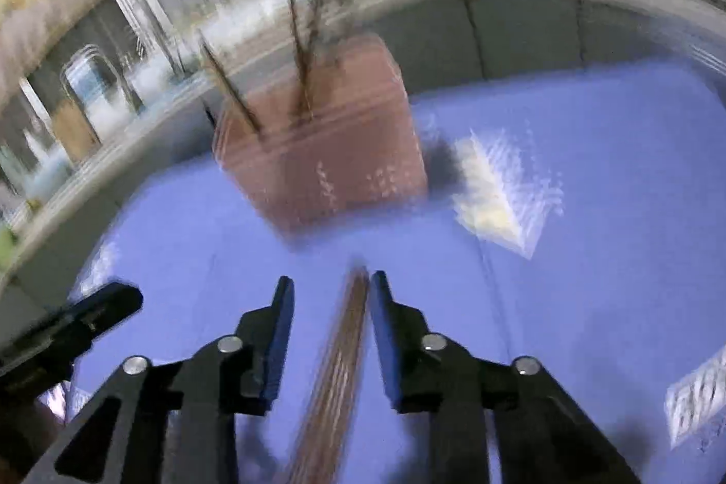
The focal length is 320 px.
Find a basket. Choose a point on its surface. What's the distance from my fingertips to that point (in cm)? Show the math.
Where the fingertips would meet: pixel (335, 294), depth ≈ 12.9 cm
Basket: pixel (324, 154), depth ≈ 24.5 cm
Forward = object depth - fingertip depth = 24.5 - 12.9 = 11.6 cm
Right of the fingertips ≈ -0.7 cm
Down from the fingertips ≈ -7.8 cm
Straight-line distance = √(forward² + right² + down²) = √(11.6² + (-0.7)² + (-7.8)²) = 14.0 cm
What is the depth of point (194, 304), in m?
0.291
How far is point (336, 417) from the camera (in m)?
0.168
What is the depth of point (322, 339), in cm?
21.5
